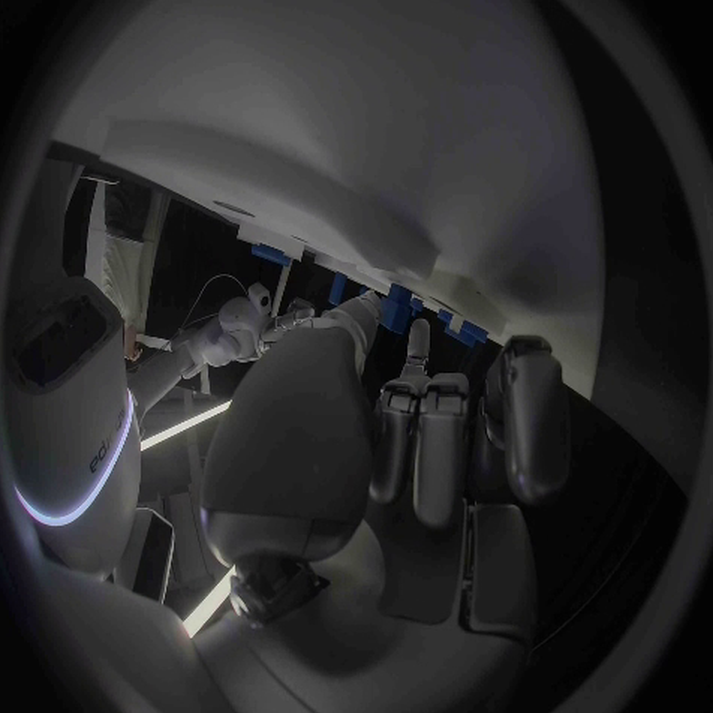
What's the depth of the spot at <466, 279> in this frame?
Roughly 7.3 centimeters from the viewpoint.
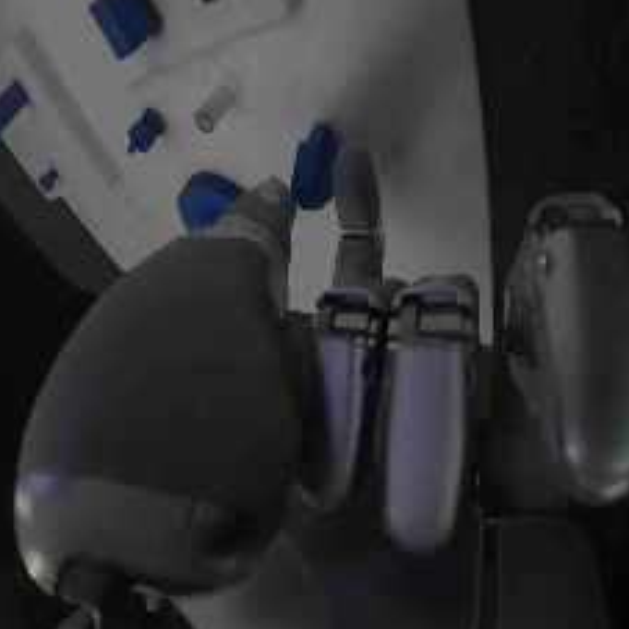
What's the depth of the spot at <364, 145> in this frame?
Roughly 13.6 centimeters from the viewpoint.
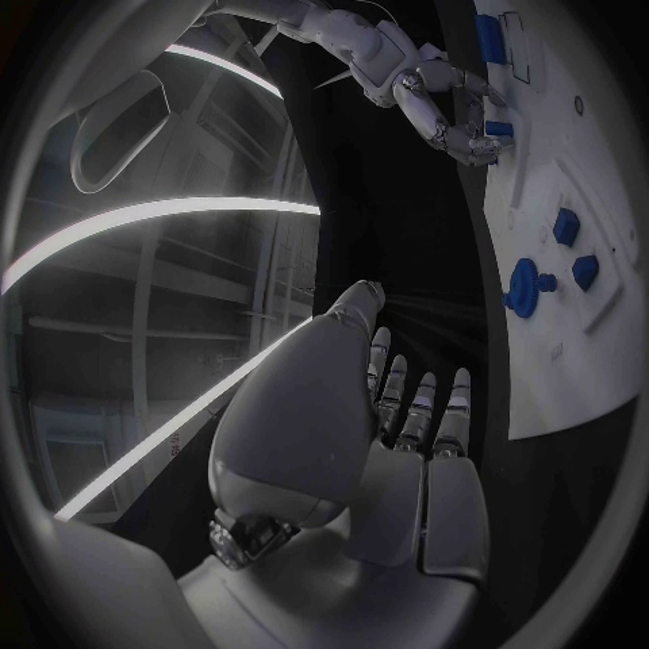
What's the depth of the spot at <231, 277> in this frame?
Roughly 198.0 centimeters from the viewpoint.
